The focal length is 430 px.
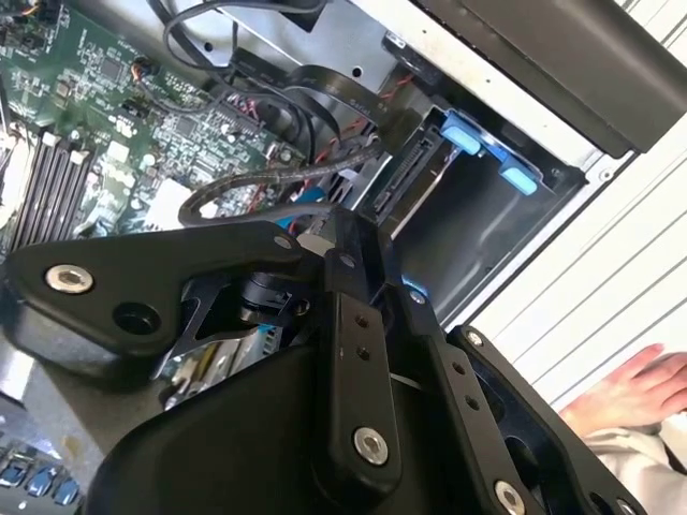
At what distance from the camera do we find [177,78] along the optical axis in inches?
11.53

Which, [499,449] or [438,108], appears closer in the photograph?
[499,449]

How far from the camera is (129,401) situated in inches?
2.76

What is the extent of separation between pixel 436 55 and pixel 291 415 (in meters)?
0.127

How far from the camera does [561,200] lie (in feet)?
0.578

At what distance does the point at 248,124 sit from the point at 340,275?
22.3 centimetres

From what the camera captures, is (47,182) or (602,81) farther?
(47,182)

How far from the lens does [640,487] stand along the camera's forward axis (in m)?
0.717

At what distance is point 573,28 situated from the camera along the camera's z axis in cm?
13.9

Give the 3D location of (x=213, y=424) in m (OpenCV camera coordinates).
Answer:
(-0.020, 0.026, 0.065)

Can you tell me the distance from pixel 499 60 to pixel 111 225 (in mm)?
320

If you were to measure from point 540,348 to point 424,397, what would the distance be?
1.231ft

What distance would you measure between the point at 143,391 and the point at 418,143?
5.70 inches

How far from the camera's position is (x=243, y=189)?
1.078 feet

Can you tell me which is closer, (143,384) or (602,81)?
(143,384)

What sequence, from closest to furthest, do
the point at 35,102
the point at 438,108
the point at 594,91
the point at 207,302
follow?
the point at 207,302 < the point at 594,91 < the point at 438,108 < the point at 35,102

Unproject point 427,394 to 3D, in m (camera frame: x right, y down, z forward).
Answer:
(0.018, 0.030, 0.090)

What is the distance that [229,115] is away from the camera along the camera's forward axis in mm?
300

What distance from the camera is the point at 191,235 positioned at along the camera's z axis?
0.097 metres

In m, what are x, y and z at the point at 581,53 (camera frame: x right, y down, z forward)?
(0.081, -0.069, 0.142)

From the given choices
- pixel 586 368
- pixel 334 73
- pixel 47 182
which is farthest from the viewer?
pixel 586 368

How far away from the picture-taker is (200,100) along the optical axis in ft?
0.980

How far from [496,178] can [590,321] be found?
24.1 centimetres
